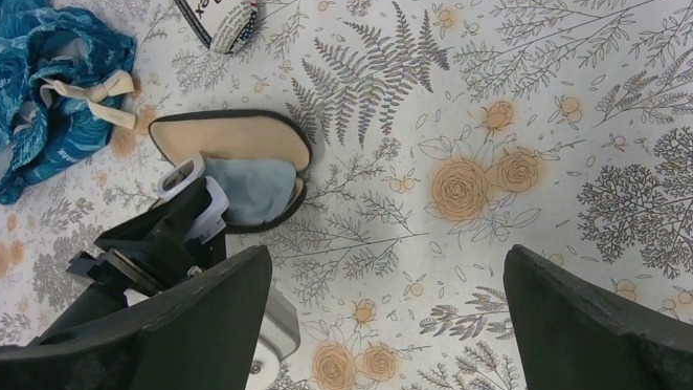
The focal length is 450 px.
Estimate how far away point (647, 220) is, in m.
0.264
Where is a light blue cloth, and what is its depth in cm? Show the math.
Pixel: (254, 181)
Endpoints: (250, 159), (250, 224)
Size in pixels = 224 - 159 = 65 px
Real size ≈ 5.3 cm
Depth = focal length * real size / size in pixels = 450 * 5.3 / 65 = 36.7 cm
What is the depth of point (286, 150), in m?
0.356
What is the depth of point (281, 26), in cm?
38.4
